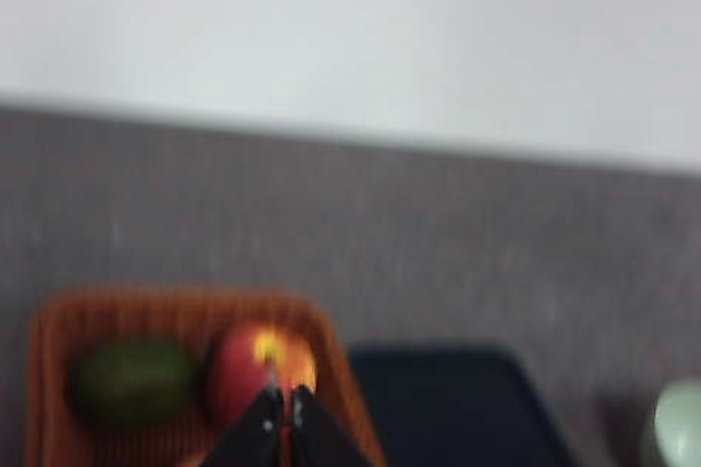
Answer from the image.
1. Does a 35 millimetres opening suffice to grasp the green fruit across its width?
No
2. Please report the distance between the lens and the red apple at <260, 354>. (Unit: mm) Roughly is fine. Spell it out.
Four hundred thirty-three millimetres
3. length the green fruit please
(Unit: mm) Roughly is fine. Spell it out.
Seventy-seven millimetres
4. Work out how far the green fruit is from the camera's viewpoint. (Unit: mm) Roughly is fine. Spell it out.
Four hundred eight millimetres
